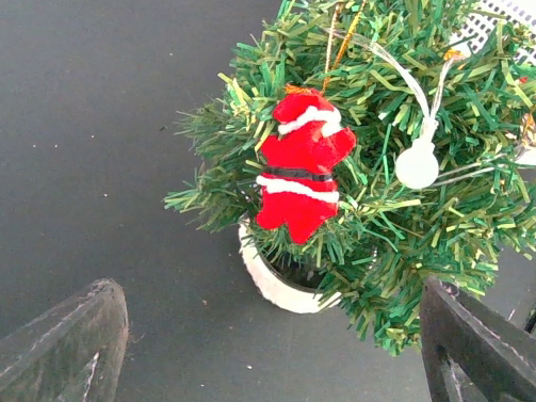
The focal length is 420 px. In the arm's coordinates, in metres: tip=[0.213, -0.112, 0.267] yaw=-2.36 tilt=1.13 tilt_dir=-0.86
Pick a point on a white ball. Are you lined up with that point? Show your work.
White ball: pixel (417, 166)
Going straight down, the gripper lands: below the image
Error right in the image ≈ 0.054 m
Error up in the image ≈ 0.059 m
Image right, in the arm's axes = (cos(yaw), sin(yaw)) = (cos(-2.36), sin(-2.36)) = (-0.710, -0.704)
Image up, in the arm's axes = (-sin(yaw), cos(yaw)) = (0.704, -0.710)
Move = error right · image right + error up · image up = 0.054 · (-0.710, -0.704) + 0.059 · (0.704, -0.710) = (0.003, -0.080) m
Goal = tip + move = (0.213, -0.112) + (0.003, -0.080) = (0.216, -0.192) m
Distance to move = √(0.003² + (-0.080)²) = 0.080 m
Lined up (within 0.02 m)? 0.080 ≥ 0.02, so no
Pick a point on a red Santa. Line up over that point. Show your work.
Red Santa: pixel (296, 181)
Going straight down, the gripper lands: below the image
Error right in the image ≈ 0.013 m
Error up in the image ≈ 0.057 m
Image right, in the arm's axes = (cos(yaw), sin(yaw)) = (cos(-2.36), sin(-2.36)) = (-0.710, -0.704)
Image up, in the arm's axes = (-sin(yaw), cos(yaw)) = (0.704, -0.710)
Move = error right · image right + error up · image up = 0.013 · (-0.710, -0.704) + 0.057 · (0.704, -0.710) = (0.031, -0.050) m
Goal = tip + move = (0.213, -0.112) + (0.031, -0.050) = (0.244, -0.162) m
Distance to move = √(0.031² + (-0.050)²) = 0.059 m
Lined up to begin with (within 0.02 m)? 0.059 ≥ 0.02, so no
